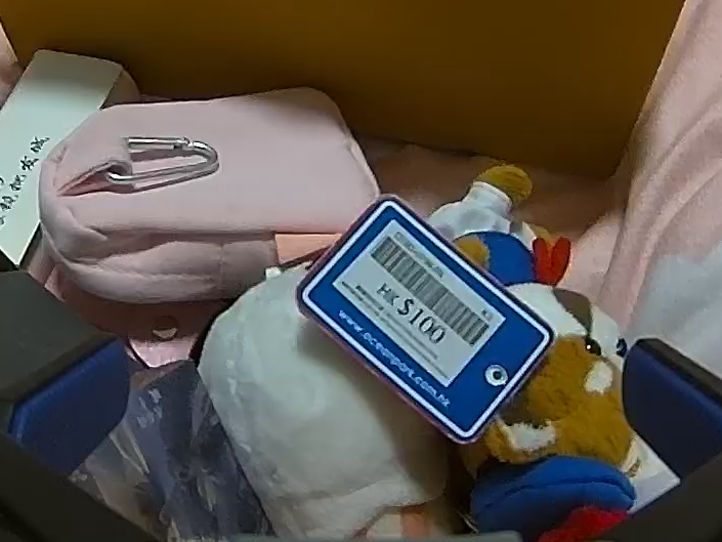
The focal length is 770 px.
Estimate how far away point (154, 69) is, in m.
0.33
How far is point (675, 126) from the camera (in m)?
0.28
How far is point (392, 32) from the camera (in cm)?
28.4
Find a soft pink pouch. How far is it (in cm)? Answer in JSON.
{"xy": [291, 170], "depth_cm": 27.9}
